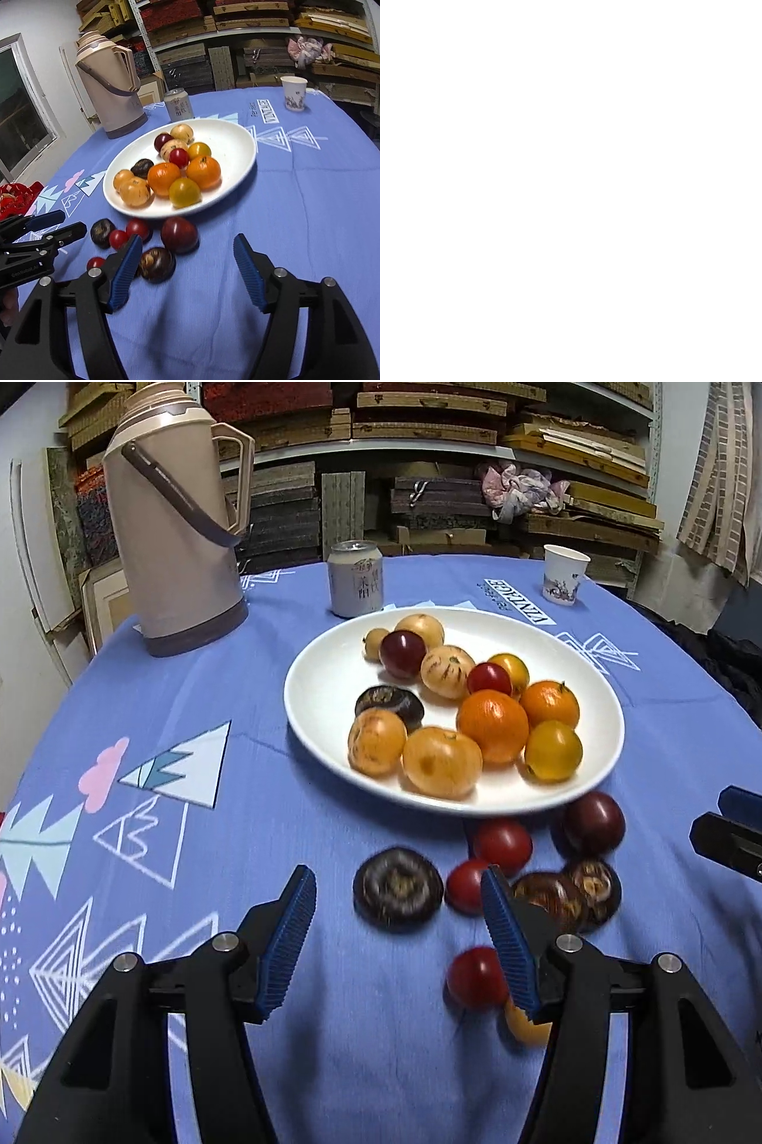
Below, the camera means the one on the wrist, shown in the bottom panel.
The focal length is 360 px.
What depth would a depth sensor at the camera report for the blue tablecloth @ x=292, y=781? I need it in centimetres.
23.4 cm.
From this photo, how wide is the dark mangosteen @ x=398, y=896? I need it in centimetres.
4.2 cm.
Which is nearest the camera out of the dark mangosteen @ x=398, y=896 and the white plate @ x=316, y=687?
The dark mangosteen.
